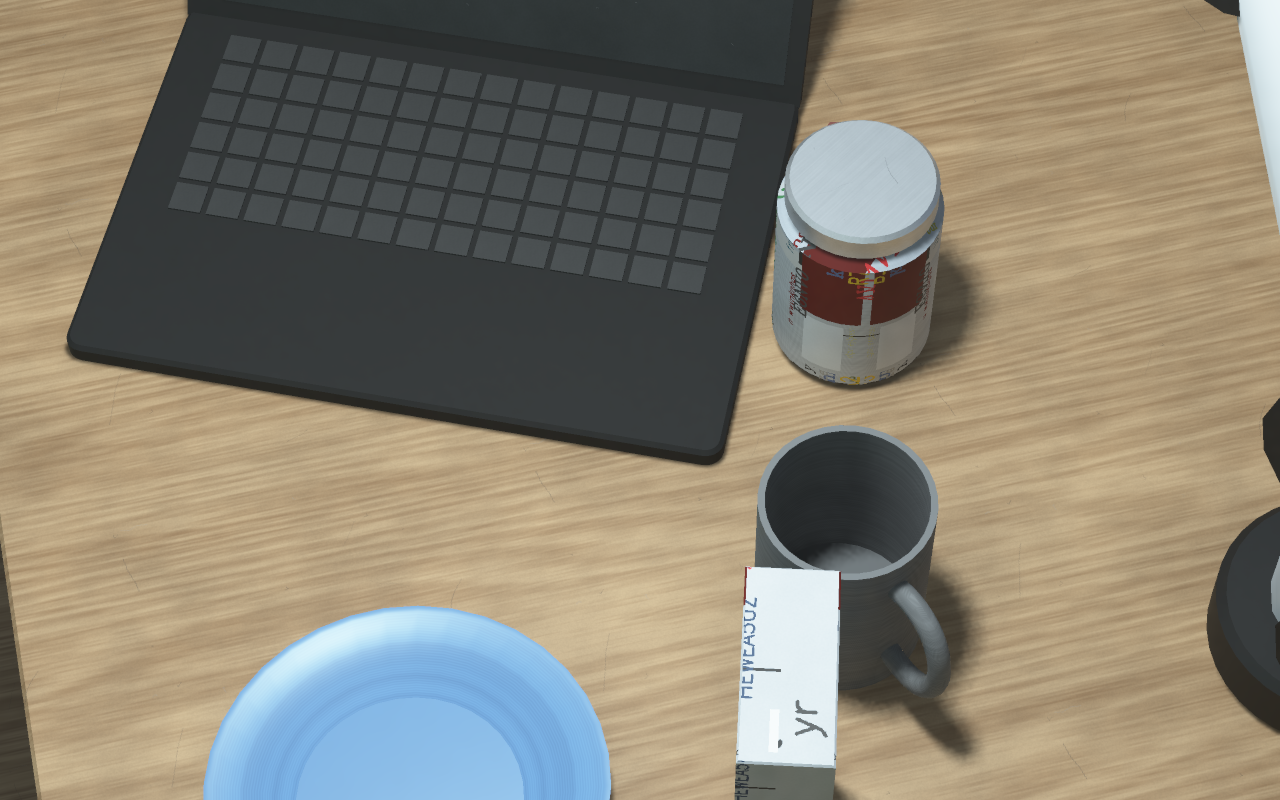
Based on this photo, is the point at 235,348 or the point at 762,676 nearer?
the point at 762,676

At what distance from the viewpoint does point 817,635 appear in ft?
3.594

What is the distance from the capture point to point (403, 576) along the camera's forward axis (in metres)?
1.314

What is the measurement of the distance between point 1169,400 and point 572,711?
32.4cm

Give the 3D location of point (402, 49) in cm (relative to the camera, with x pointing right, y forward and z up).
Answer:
(-12.0, 146.6, 17.7)

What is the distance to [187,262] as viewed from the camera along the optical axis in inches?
54.94

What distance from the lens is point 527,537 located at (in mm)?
1324

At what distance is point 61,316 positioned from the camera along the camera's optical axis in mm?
1394

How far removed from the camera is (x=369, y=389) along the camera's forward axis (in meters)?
1.354

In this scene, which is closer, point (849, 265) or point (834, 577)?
point (834, 577)

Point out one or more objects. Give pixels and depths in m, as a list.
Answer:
- box (788, 685): 1.084 m
- mug (855, 528): 1.303 m

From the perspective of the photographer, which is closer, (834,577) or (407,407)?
(834,577)

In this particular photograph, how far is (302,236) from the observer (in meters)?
1.403

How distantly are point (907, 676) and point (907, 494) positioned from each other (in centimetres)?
7.8

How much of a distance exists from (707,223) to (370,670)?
0.283 metres

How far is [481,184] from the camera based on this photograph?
1418 millimetres

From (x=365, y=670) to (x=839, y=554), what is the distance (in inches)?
8.62

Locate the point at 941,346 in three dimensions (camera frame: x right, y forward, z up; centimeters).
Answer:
(14.3, 137.8, 2.5)
